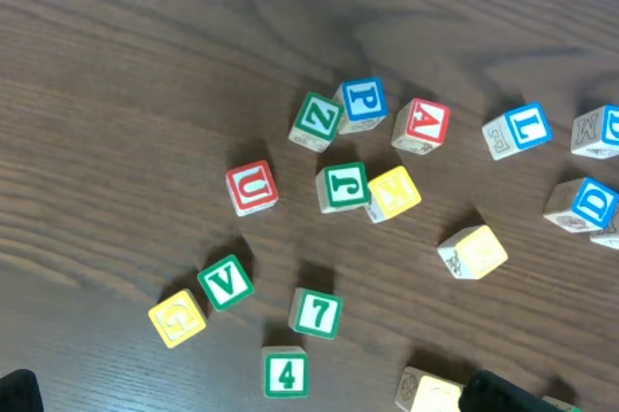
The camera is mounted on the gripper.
Prompt: True or false: from the camera, it is false that the yellow block @ (177, 316) is right of the wooden block @ (607, 128)?
[A] false
[B] true
Response: [B] true

Prompt: After mirroring the image left-to-right, would the wooden block @ (607, 128) sit to the right or left of the yellow block @ (177, 316)?
[A] right
[B] left
Response: [B] left

